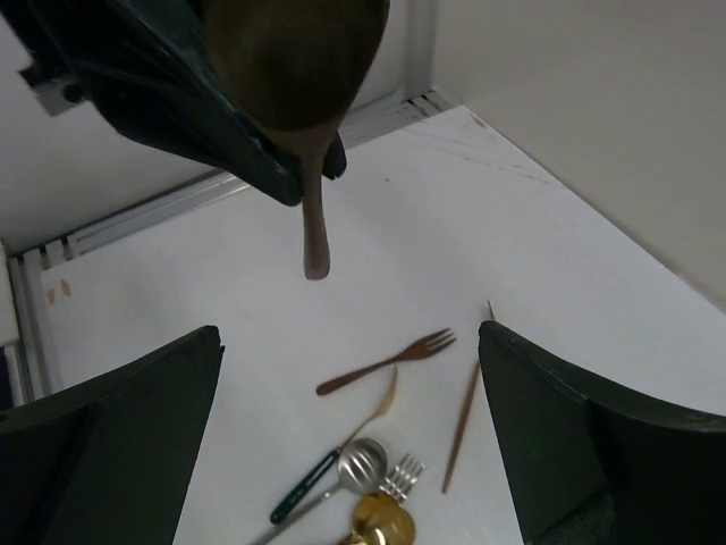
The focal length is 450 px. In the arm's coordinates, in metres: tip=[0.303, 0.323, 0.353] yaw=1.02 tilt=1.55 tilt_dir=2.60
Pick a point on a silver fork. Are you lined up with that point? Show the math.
Silver fork: at (402, 477)
Where the gripper would land if lowered straight down: (359, 520)
Offset right in the picture ≈ 0.040 m
Offset up in the picture ≈ 0.038 m
Picture right, in the arm's axes = (cos(yaw), sin(yaw)) = (cos(1.02), sin(1.02)) = (0.523, 0.852)
Picture up, in the arm's axes = (-sin(yaw), cos(yaw)) = (-0.852, 0.523)
Move = offset right · picture right + offset up · picture up = 0.040 · (0.523, 0.852) + 0.038 · (-0.852, 0.523) = (-0.011, 0.054) m
Target = tip + move = (0.303, 0.323) + (-0.011, 0.054) = (0.292, 0.377) m
Length of the move = √((-0.011)² + 0.054²) = 0.055 m
Lined up (within 0.02 m)? 0.055 ≥ 0.02, so no
